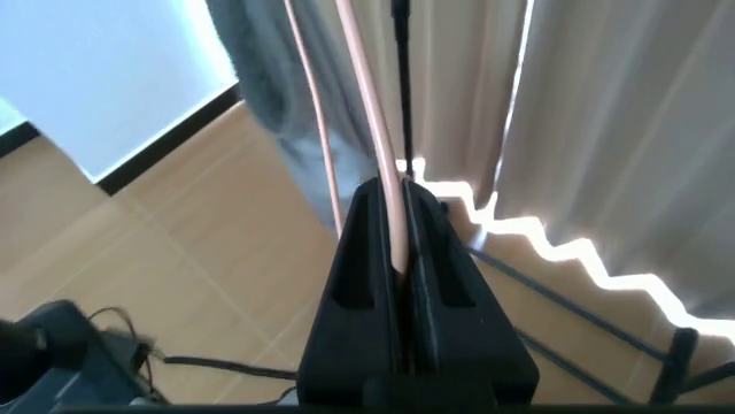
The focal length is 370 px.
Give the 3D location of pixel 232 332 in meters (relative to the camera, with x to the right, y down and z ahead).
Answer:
(-0.425, 0.394, 1.189)

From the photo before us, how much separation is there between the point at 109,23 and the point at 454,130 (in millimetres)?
1411

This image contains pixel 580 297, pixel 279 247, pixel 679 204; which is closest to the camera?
pixel 679 204

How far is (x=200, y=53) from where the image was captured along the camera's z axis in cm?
179.2

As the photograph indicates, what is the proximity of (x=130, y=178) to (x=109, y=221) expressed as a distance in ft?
0.731

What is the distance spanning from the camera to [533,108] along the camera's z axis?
34.99 inches

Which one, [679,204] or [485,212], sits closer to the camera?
[679,204]

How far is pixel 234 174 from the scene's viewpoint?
1573 mm

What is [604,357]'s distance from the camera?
0.981m

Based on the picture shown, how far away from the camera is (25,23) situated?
1.275 metres

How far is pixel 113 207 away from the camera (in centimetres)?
157.4

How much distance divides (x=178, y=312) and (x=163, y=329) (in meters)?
0.068

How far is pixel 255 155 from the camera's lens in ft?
5.283

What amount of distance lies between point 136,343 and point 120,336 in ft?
0.268

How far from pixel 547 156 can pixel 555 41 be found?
1.063 feet

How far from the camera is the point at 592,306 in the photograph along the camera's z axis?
105.5cm

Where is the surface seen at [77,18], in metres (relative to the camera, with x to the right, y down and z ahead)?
(-1.075, -0.707, 1.377)

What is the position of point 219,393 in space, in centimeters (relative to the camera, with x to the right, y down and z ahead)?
(-42.4, 53.6, 108.1)

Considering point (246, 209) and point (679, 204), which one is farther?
point (246, 209)

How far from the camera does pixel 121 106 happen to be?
5.345 feet

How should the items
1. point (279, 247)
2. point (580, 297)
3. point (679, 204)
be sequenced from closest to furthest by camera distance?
point (679, 204) → point (580, 297) → point (279, 247)

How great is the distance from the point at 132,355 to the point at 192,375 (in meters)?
0.199

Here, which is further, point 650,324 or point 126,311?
point 126,311
